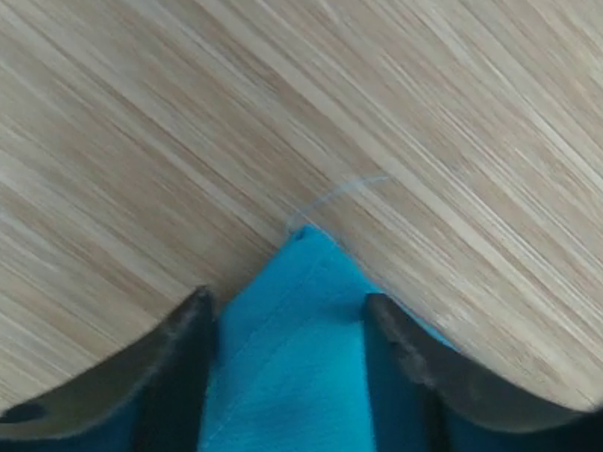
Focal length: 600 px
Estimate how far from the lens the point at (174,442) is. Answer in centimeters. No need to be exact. 10
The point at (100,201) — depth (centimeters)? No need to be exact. 15
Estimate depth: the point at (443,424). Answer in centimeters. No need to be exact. 8
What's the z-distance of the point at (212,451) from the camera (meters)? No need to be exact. 0.16
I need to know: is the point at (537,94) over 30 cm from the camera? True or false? False
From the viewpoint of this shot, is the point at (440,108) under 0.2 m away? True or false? True
